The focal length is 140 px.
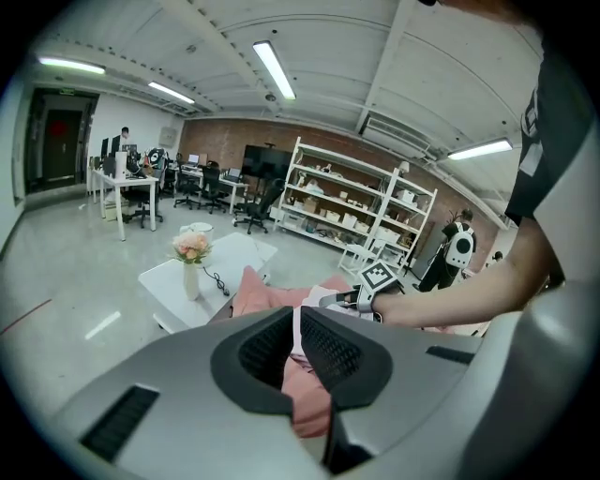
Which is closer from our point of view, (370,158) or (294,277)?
(294,277)

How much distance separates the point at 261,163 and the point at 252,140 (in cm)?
118.6

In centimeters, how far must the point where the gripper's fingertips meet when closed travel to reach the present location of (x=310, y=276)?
206.7

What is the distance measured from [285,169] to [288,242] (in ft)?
6.09

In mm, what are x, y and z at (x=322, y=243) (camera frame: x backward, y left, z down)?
(-3525, -543, 151)

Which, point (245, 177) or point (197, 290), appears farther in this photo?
point (245, 177)

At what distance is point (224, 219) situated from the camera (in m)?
3.17

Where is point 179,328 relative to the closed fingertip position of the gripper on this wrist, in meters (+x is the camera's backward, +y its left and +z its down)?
(-0.349, 0.551, 0.359)

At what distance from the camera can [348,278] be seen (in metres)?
2.31

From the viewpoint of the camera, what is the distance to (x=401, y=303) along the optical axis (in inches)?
9.23

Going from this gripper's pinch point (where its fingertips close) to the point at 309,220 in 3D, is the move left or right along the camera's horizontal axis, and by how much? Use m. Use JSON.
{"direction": "right", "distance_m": 0.230}

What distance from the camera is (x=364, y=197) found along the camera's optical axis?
3.47 metres

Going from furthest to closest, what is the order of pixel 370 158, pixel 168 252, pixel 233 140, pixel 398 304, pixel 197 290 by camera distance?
pixel 233 140 > pixel 370 158 > pixel 168 252 > pixel 197 290 > pixel 398 304

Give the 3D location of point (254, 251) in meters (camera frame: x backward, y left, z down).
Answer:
(-1.271, 0.421, 0.134)

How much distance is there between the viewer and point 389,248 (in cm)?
332.1

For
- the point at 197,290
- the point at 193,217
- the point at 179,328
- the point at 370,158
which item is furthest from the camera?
the point at 370,158

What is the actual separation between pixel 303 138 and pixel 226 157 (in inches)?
102.23

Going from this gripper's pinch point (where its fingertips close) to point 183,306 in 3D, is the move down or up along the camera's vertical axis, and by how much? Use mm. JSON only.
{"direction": "down", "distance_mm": 289}

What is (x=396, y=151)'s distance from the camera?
9.878ft

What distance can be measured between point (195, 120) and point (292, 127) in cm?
418.4

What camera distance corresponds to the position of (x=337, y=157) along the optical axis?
289.5 cm

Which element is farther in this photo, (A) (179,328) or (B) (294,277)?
(B) (294,277)

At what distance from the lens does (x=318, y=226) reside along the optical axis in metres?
3.86

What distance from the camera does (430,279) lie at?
8.658ft

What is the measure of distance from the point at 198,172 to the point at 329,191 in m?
3.99

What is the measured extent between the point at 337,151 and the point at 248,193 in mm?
2811

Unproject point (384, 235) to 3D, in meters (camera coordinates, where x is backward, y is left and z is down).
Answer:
(-3.029, -1.966, -0.034)
